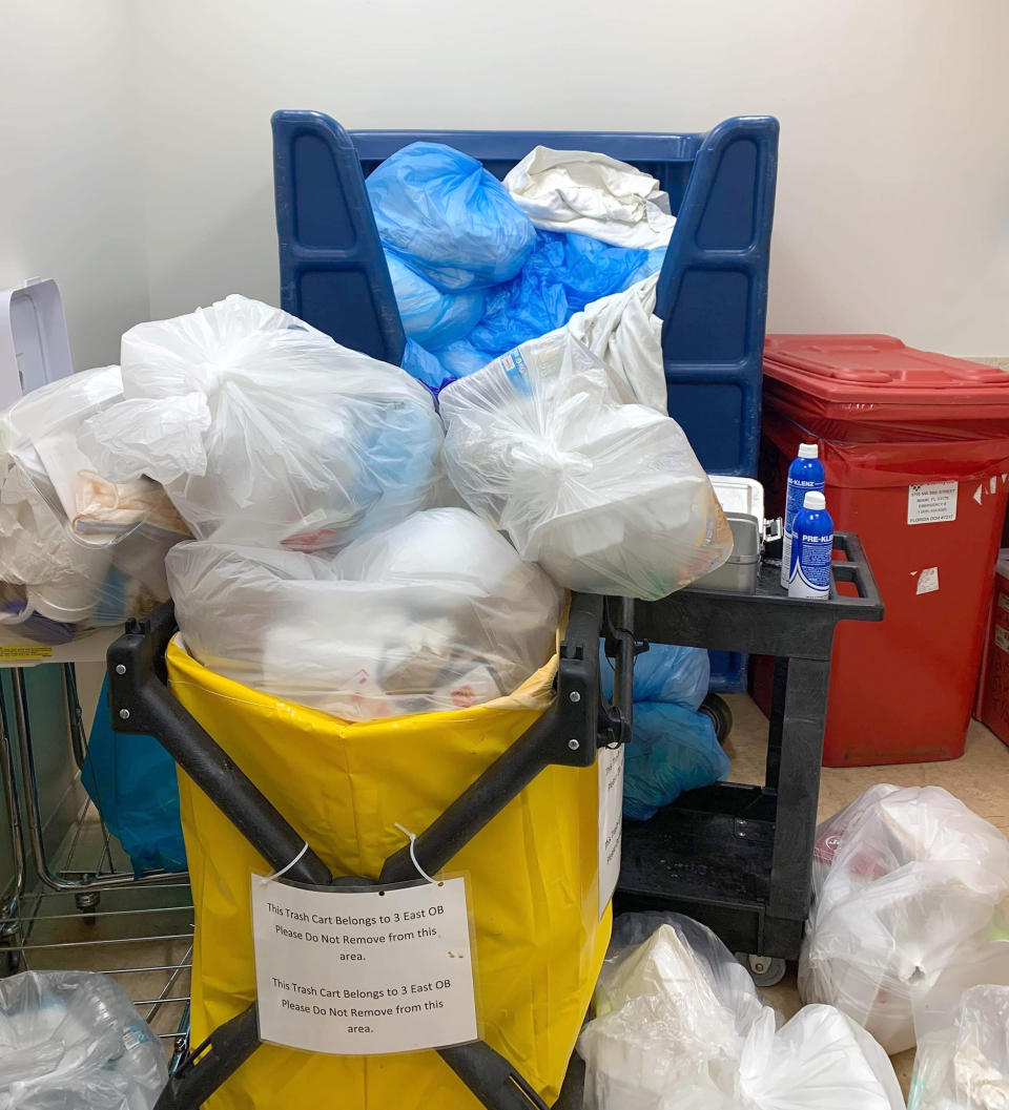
Ignore everything else; how wide is the bottle on cart at pixel <795, 495>?
0.06 m

How long is the bottle on cart at pixel <795, 495> from one end to the other?
0.24 m

Does the bottle on cart at pixel <795, 495> or the blue trash cart at pixel <685, 279> sit farther from the camera?
The blue trash cart

Would a ruler show the blue trash cart at pixel <685, 279> as wider than 2 m? Reply YES or NO.
NO

How far does the blue trash bag at pixel <135, 792> lie from the point of view of this shot?
2.85 m

